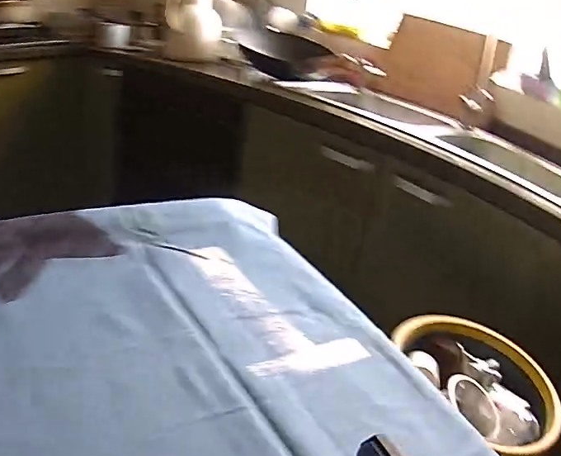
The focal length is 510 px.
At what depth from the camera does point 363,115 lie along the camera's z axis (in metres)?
1.087

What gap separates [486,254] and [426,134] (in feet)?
1.005

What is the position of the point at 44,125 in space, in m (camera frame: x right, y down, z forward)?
(-0.855, -0.409, 1.733)

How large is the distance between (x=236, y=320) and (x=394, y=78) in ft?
3.958

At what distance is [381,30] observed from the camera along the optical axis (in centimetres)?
161.2

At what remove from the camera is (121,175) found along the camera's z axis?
171.3 centimetres

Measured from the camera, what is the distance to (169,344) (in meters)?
0.401

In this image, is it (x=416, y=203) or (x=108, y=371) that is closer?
(x=108, y=371)

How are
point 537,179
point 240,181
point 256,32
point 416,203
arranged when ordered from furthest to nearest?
point 256,32
point 240,181
point 537,179
point 416,203

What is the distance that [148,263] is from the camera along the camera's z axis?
50.8 cm

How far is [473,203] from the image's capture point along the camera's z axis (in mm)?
868

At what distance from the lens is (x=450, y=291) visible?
36.66 inches

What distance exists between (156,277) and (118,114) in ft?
4.285

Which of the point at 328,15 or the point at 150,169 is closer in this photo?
the point at 150,169

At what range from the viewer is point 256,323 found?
1.497ft

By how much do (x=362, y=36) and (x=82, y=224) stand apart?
4.348ft

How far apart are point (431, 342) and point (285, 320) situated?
0.248 metres

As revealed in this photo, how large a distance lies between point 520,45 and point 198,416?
1.361m

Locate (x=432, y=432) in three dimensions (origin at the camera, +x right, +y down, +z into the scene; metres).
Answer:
(0.130, 0.155, 0.374)

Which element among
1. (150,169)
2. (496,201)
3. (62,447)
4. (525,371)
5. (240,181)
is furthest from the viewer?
(150,169)

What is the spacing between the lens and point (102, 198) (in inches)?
72.89

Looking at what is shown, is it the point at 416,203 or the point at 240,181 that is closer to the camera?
the point at 416,203

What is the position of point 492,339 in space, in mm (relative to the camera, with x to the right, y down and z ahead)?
(288, 134, 624)
